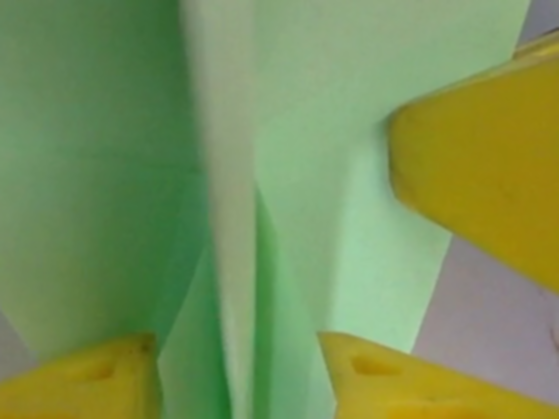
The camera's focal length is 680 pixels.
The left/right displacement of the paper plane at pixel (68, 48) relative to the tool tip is 2.3 cm left.
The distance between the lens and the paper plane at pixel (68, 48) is 9.2 cm.
